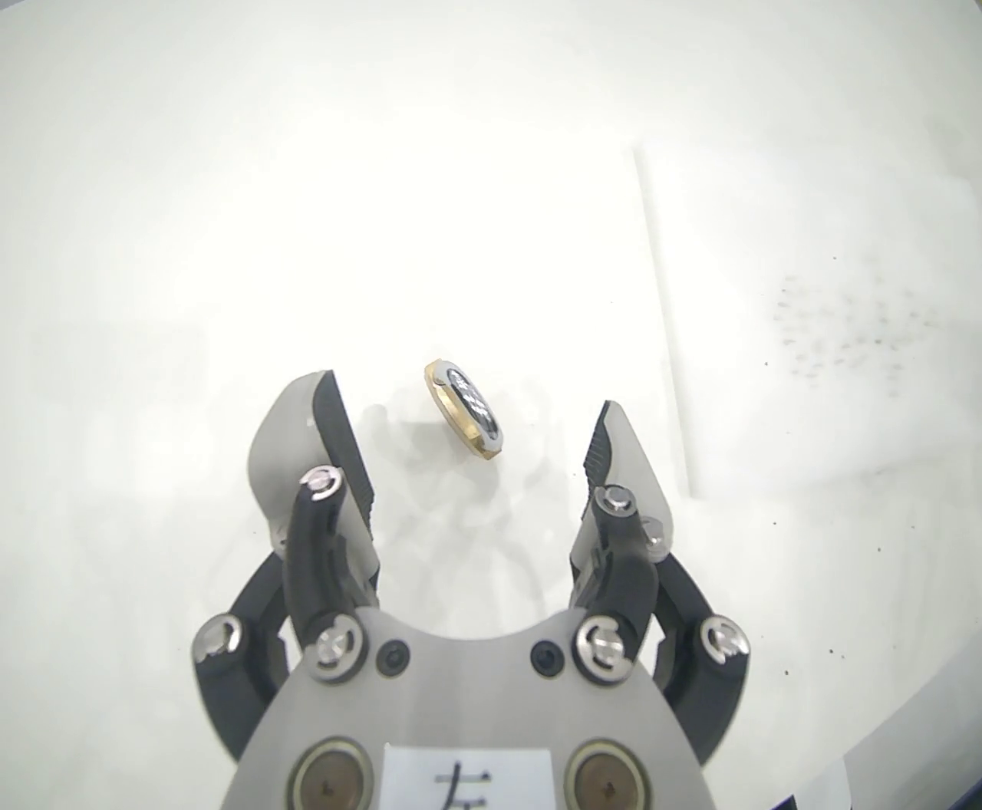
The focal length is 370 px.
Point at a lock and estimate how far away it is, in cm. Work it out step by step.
Pixel: (464, 419)
Edge pixels: (432, 362), (496, 454)
Apparent span = sqrt((496 - 432)^2 + (454 - 362)^2) = 112 px
Real span: about 4.5 cm
Distance = focal length * real span / apparent span = 370 * 4.5 / 112 = 14.9 cm
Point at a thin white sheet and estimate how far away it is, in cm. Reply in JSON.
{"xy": [769, 228], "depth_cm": 20.4}
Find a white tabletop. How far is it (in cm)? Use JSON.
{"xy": [229, 192], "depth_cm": 16.9}
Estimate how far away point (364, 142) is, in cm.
17.9
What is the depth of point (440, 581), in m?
0.17
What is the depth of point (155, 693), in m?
0.15
